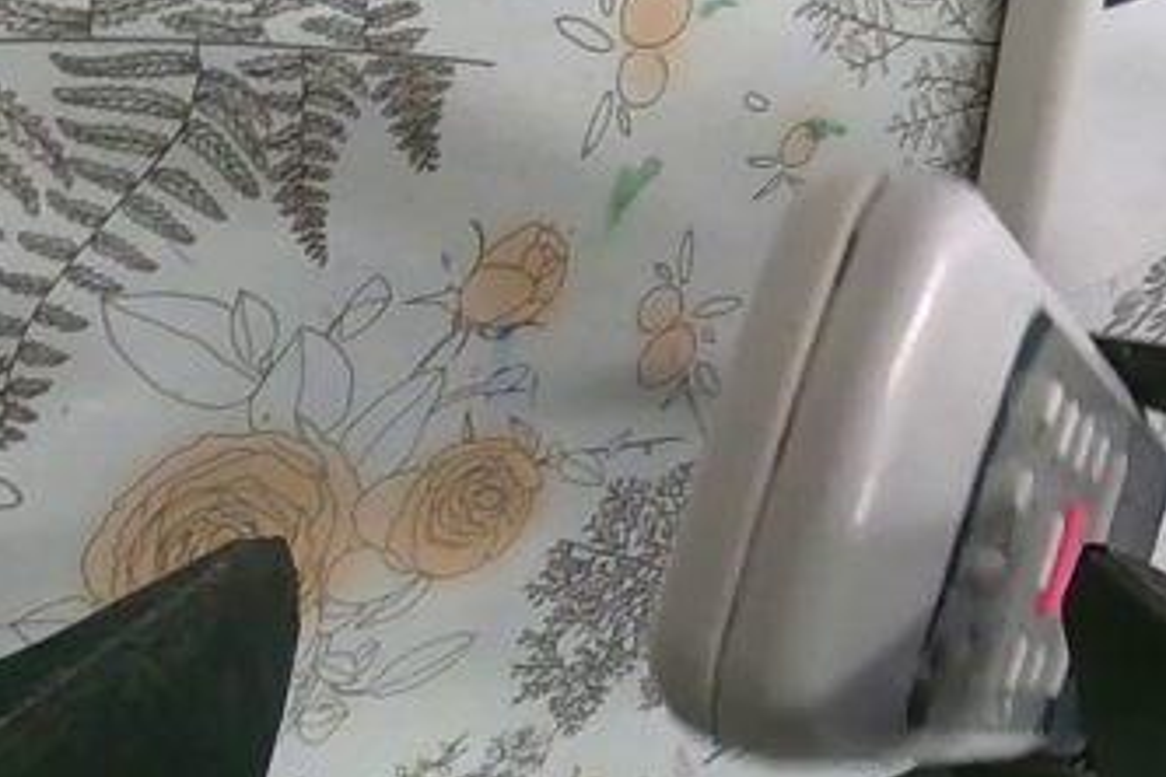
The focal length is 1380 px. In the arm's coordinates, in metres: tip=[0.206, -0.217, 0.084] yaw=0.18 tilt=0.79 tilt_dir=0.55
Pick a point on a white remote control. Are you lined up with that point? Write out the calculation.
White remote control: pixel (926, 442)
Where the gripper would land if it went straight down: (353, 333)
Gap right in the image ≈ 0.005 m
Gap up in the image ≈ 0.030 m, ignoring height (the point only appears below the landing spot because of the viewpoint)
Image right, in the arm's axes = (cos(yaw), sin(yaw)) = (cos(0.18), sin(0.18)) = (0.984, 0.179)
Image up, in the arm's axes = (-sin(yaw), cos(yaw)) = (-0.179, 0.984)
Move = gap right × image right + gap up × image up = 0.005 × (0.984, 0.179) + 0.030 × (-0.179, 0.984) = (0.000, 0.030) m
Goal = tip + move = (0.206, -0.217) + (0.000, 0.030) = (0.206, -0.187) m
Distance to move = √(0.000² + 0.030²) = 0.030 m
Lined up (within 0.02 m)? 0.030 ≥ 0.02, so no
